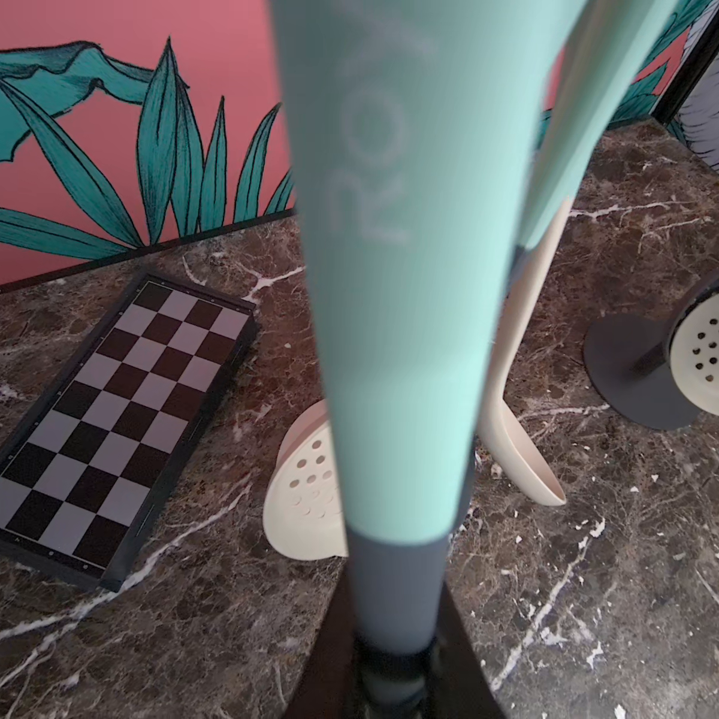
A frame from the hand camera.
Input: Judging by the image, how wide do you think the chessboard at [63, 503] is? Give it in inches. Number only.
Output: 5.2
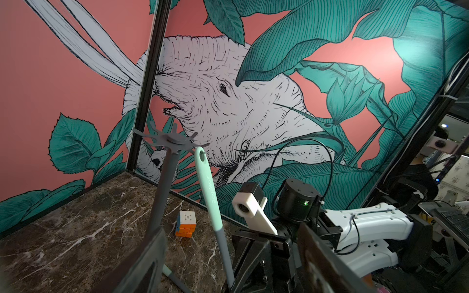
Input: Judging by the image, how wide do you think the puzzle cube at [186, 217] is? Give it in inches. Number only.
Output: 2.5
